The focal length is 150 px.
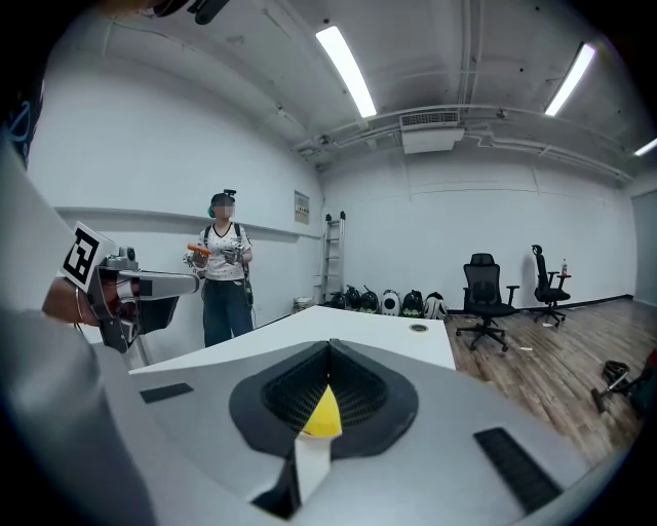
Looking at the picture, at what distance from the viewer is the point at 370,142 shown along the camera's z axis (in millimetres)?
2445

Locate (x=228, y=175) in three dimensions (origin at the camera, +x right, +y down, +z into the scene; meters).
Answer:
(-1.188, -1.037, 1.505)

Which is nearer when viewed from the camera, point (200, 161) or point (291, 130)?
point (200, 161)

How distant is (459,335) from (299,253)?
8.926 feet

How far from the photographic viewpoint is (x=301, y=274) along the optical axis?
279.4cm

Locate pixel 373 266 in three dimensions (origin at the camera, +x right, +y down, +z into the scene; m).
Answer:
(0.817, 0.069, 2.809)

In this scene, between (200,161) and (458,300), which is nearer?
(200,161)

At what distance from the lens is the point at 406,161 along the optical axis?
244.0cm

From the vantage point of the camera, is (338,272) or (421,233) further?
(338,272)

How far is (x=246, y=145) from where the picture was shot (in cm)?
165.0

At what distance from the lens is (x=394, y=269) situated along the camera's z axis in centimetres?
262.1

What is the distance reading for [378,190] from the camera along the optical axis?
2.73m

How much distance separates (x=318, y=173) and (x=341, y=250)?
5.995 feet

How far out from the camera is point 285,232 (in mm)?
2400

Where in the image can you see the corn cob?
(324, 412)

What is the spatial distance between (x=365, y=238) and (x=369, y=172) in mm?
1364

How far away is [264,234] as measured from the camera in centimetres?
210.7

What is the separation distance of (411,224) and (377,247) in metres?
0.72
